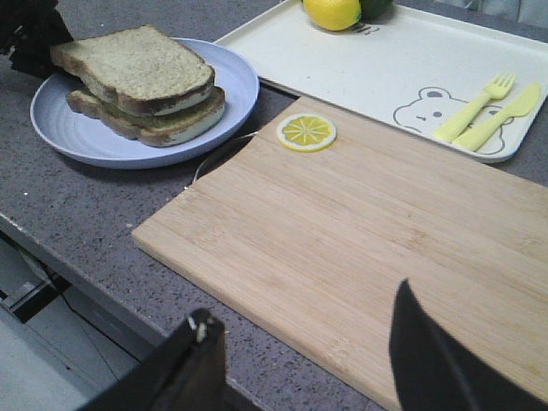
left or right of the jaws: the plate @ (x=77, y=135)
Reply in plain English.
Going by the photo, left.
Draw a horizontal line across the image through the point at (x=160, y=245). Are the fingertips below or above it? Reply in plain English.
In the image, the fingertips are below the point at (x=160, y=245).
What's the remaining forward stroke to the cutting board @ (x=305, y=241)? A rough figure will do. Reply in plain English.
The cutting board @ (x=305, y=241): 0.22 metres.
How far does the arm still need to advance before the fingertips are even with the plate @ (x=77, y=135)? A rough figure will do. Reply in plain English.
Around 0.36 metres forward.
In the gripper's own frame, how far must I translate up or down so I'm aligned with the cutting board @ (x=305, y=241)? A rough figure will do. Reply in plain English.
You'd move 0.07 metres down.
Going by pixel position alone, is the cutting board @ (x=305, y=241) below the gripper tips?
No.
